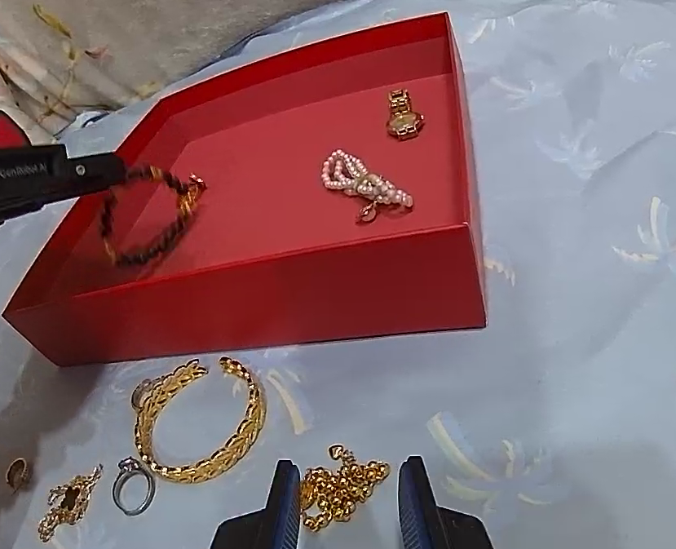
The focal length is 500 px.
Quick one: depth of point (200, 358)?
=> 22.5 cm
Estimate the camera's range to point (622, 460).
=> 12.9 cm
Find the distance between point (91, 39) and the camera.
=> 53.7 cm
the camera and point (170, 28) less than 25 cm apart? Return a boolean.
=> false
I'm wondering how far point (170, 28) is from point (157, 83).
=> 8.6 cm
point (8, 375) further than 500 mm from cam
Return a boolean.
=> false
